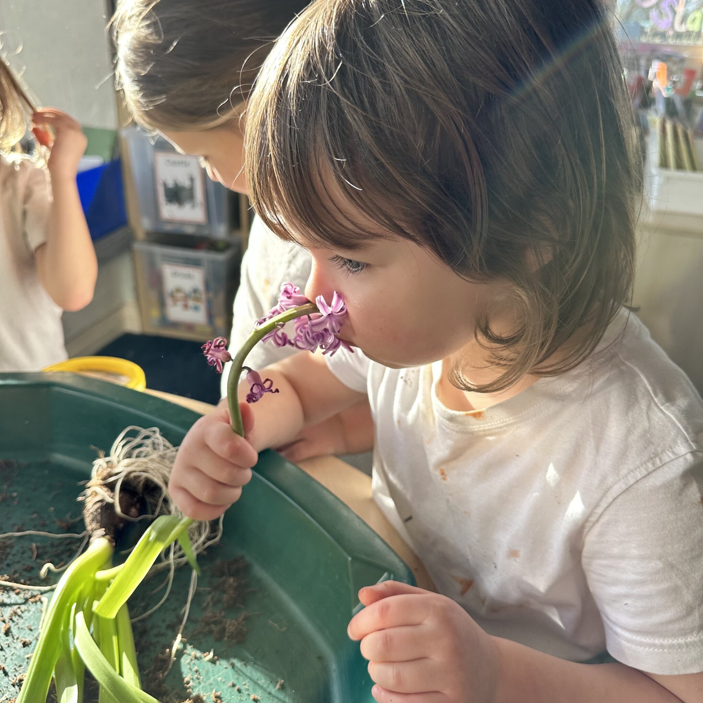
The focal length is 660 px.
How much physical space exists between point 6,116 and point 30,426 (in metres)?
0.52

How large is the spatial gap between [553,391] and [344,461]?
28cm

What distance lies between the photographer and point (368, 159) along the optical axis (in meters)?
0.35

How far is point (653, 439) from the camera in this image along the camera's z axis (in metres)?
0.45

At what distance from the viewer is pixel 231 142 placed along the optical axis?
2.29 feet

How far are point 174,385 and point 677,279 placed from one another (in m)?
1.15

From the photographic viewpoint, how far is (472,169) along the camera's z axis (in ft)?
1.16

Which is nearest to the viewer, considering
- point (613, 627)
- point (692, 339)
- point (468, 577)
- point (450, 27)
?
point (450, 27)

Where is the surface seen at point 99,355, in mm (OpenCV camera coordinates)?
(-692, 10, 1802)

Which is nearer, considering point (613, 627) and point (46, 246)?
point (613, 627)

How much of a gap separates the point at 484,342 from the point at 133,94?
486 mm

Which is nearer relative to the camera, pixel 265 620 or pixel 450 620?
pixel 450 620

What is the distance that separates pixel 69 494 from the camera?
0.60 metres

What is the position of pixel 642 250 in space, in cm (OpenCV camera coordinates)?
(33, -11, 74)

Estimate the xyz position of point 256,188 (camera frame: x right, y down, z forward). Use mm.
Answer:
(-59, -101, 408)

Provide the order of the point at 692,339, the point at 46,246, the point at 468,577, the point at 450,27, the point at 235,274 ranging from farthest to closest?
1. the point at 235,274
2. the point at 692,339
3. the point at 46,246
4. the point at 468,577
5. the point at 450,27

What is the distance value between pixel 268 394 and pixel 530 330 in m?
0.31

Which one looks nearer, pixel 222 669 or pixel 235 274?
pixel 222 669

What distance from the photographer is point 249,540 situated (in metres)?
0.57

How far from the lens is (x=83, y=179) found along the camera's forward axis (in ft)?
5.10

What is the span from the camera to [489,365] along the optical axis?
521 mm

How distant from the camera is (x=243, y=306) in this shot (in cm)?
90

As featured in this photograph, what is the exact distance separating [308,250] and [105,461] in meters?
0.32
